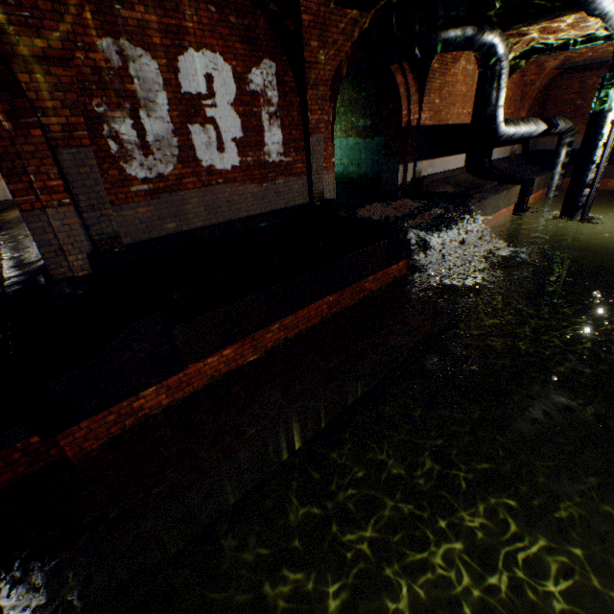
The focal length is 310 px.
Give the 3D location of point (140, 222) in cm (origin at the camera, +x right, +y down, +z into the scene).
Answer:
(-302, -154, 557)

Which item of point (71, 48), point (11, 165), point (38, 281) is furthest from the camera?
point (38, 281)

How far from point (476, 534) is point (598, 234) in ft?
62.1

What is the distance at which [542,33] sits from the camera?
391 inches

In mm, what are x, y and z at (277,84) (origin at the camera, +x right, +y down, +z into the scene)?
(-626, -4750, 6566)

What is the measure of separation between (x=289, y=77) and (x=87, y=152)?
14.6 ft

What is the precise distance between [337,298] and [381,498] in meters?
4.58

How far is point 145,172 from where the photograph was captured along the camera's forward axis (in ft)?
17.7

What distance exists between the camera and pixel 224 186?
645 cm

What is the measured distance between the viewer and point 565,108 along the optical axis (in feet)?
58.8

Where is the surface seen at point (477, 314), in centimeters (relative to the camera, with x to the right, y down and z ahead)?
(696, 29, 1254)

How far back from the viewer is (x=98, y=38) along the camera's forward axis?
448 centimetres

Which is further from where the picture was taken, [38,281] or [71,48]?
[38,281]

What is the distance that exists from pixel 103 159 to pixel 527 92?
19205 mm

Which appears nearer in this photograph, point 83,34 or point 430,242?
point 83,34

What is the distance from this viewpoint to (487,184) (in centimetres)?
1240

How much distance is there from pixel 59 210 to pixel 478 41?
29.8 feet

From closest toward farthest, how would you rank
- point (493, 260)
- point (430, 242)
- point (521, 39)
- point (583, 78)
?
point (430, 242), point (521, 39), point (493, 260), point (583, 78)

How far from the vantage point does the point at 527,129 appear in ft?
32.4

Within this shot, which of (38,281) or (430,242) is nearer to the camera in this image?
(38,281)

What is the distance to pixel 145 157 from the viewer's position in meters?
5.32

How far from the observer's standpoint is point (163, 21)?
493cm

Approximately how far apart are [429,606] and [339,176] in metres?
13.5
